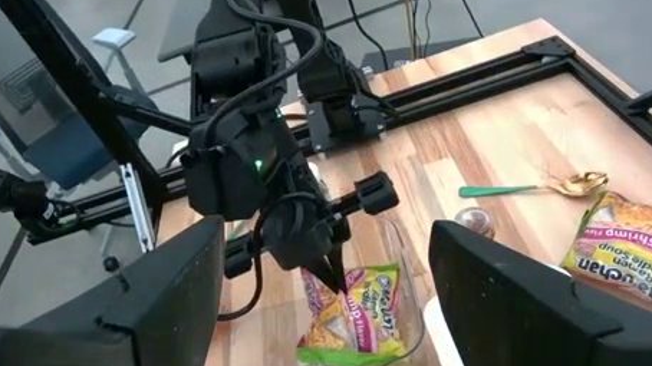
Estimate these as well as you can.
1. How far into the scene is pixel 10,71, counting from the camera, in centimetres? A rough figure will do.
183 centimetres
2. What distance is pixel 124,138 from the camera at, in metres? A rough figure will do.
0.74 metres
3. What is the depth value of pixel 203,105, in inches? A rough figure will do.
15 inches
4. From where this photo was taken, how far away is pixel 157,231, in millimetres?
791 millimetres
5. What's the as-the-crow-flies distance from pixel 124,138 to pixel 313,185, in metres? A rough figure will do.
0.46 metres
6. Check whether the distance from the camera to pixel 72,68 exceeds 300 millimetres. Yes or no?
yes
